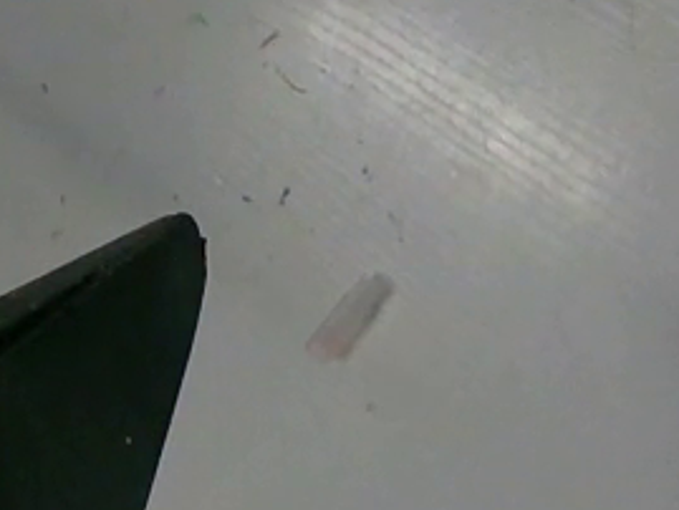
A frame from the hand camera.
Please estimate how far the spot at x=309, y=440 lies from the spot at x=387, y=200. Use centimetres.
About 9.0 cm, straight-line.
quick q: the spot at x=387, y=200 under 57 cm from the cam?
yes
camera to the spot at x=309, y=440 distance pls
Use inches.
I'd estimate 13.9 in.
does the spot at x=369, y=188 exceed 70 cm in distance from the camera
no
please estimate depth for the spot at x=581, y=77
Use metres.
About 0.273 m.
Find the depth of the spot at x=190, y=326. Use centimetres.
Its depth is about 15.6 cm.
